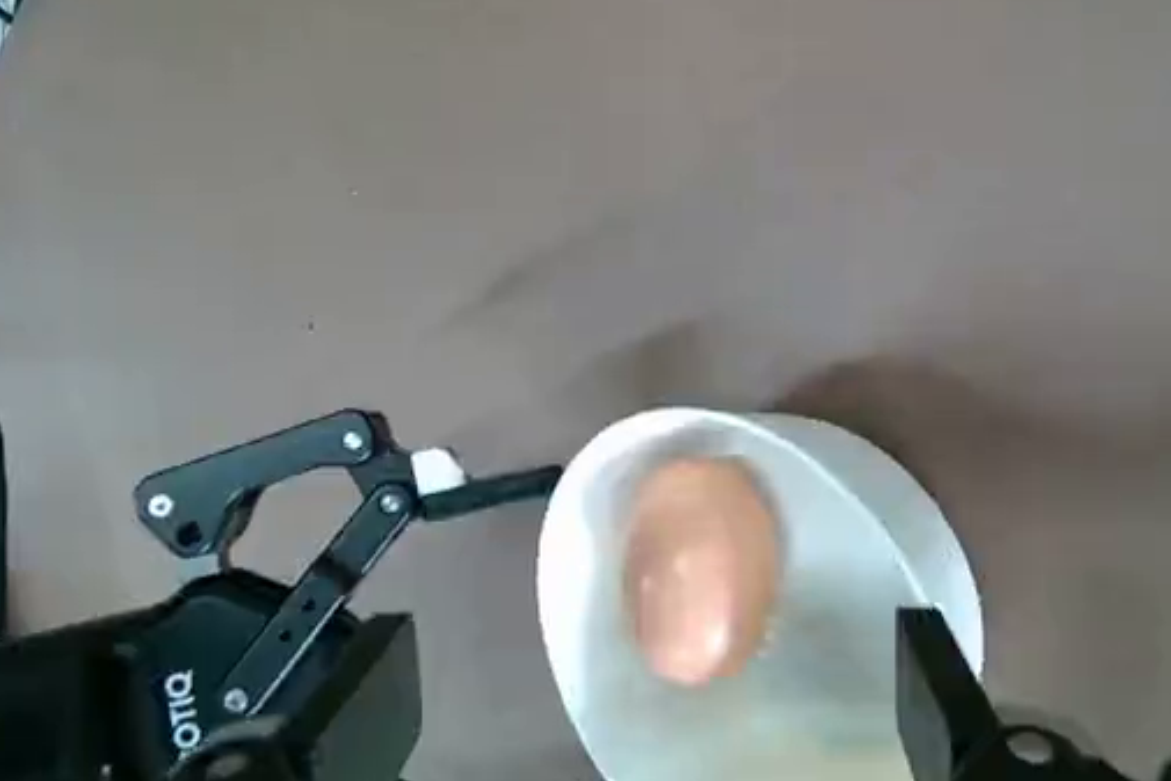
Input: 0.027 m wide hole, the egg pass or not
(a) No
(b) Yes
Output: (a)
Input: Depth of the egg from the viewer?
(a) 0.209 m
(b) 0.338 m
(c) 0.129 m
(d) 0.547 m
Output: (a)
